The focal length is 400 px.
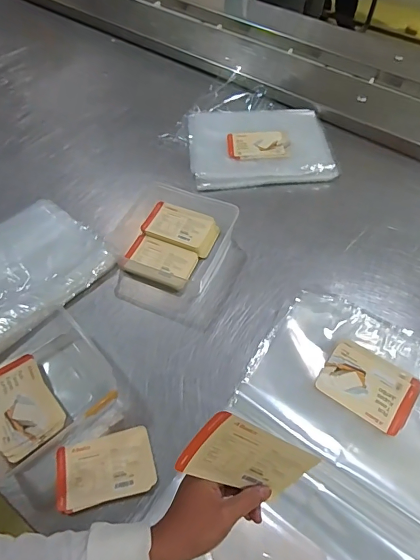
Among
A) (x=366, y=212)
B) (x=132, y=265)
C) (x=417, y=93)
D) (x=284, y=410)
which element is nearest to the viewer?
(x=284, y=410)

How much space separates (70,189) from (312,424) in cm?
71.2

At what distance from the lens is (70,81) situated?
1159mm

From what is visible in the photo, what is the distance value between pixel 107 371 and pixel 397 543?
1.544 feet

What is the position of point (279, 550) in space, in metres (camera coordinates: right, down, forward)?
(0.087, 0.340, 0.507)

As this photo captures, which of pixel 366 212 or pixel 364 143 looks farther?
pixel 364 143

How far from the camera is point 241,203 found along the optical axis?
0.856m

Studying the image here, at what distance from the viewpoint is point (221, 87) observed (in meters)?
1.036

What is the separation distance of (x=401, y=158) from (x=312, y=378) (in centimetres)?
64.0

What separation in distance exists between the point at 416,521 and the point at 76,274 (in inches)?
25.31

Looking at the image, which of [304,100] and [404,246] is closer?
[404,246]

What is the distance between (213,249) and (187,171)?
0.233 meters

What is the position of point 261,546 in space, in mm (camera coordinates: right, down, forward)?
(65, 337, 509)

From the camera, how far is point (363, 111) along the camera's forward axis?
1.019 metres

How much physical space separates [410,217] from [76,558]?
833 millimetres

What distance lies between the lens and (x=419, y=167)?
37.56 inches

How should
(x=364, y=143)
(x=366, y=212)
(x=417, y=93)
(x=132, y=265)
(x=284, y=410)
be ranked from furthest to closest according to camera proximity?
(x=417, y=93) → (x=364, y=143) → (x=366, y=212) → (x=132, y=265) → (x=284, y=410)

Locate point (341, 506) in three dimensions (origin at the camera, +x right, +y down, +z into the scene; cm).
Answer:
(17.6, 30.3, 54.1)

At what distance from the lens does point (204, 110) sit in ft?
3.422

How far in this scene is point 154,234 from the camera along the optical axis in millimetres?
795

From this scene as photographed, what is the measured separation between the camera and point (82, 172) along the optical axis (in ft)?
3.107

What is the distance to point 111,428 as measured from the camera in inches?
23.87

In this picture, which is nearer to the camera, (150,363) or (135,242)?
(150,363)
